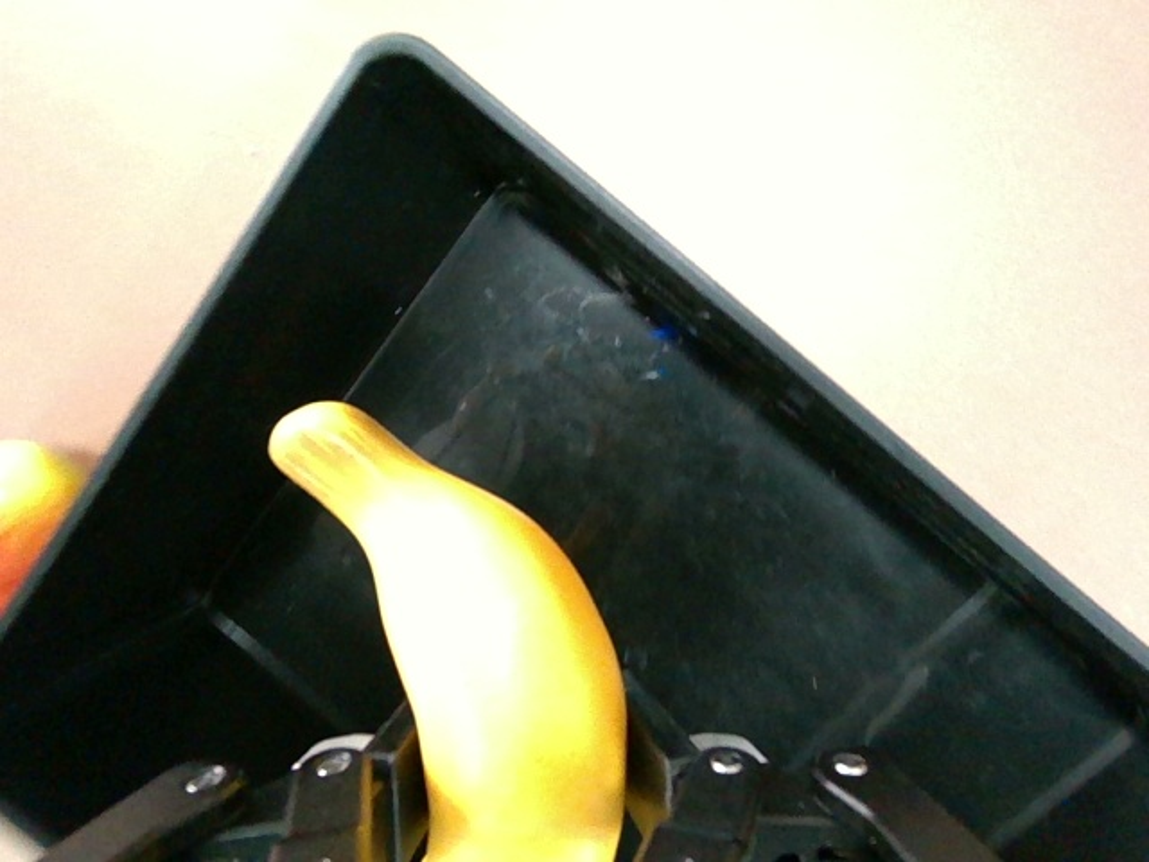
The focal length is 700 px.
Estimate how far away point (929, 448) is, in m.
0.237
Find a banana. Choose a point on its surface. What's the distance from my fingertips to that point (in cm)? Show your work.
Where the fingertips would meet: at (536, 701), depth ≈ 16.4 cm
Banana: at (492, 624), depth ≈ 11.5 cm
Forward = object depth - fingertip depth = 11.5 - 16.4 = -4.9 cm
Right of the fingertips ≈ -0.4 cm
Down from the fingertips ≈ -3.1 cm
Total distance = √(forward² + right² + down²) = √((-4.9)² + (-0.4)² + (-3.1)²) = 5.8 cm
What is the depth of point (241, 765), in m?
0.228
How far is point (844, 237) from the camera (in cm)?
22.9
